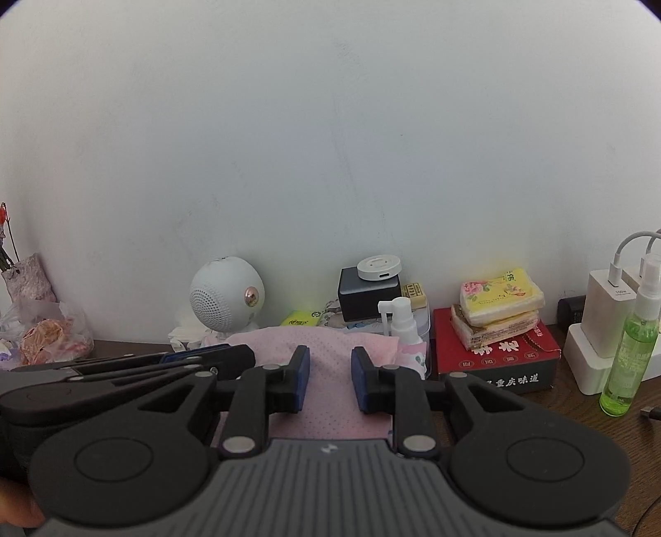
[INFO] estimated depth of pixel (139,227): 0.380 metres
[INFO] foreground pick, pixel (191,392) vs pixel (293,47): pixel (191,392)
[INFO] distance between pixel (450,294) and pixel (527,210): 0.116 metres
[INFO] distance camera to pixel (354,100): 0.247 metres
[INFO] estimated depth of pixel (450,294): 0.297 metres
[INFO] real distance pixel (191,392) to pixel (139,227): 0.401 metres
